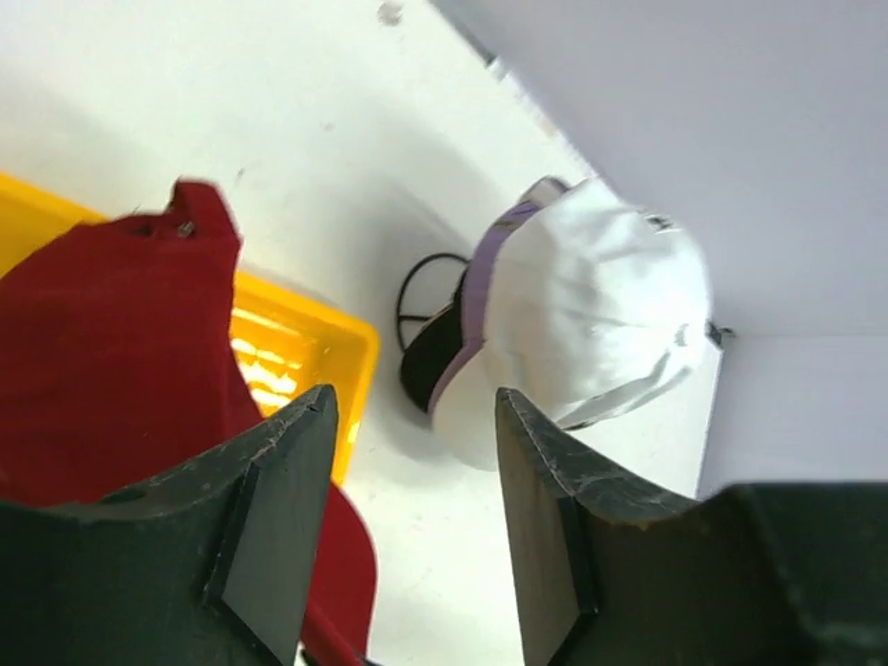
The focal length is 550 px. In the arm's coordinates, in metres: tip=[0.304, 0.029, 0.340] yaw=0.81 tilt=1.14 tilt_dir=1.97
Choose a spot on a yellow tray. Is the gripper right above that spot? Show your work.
Yellow tray: at (294, 343)
Going straight down, the gripper lands at: (135, 393)
Offset right in the picture ≈ 0.122 m
Offset up in the picture ≈ 0.044 m
Picture right, in the arm's axes = (cos(yaw), sin(yaw)) = (cos(0.81), sin(0.81)) = (0.689, 0.724)
Picture up, in the arm's axes = (-sin(yaw), cos(yaw)) = (-0.724, 0.689)
Move = offset right × picture right + offset up × picture up = 0.122 × (0.689, 0.724) + 0.044 × (-0.724, 0.689) = (0.052, 0.119) m
Target = tip + move = (0.304, 0.029) + (0.052, 0.119) = (0.356, 0.148) m
Length of the move = √(0.052² + 0.119²) = 0.130 m
Lined up (within 0.02 m)? 0.130 ≥ 0.02, so no
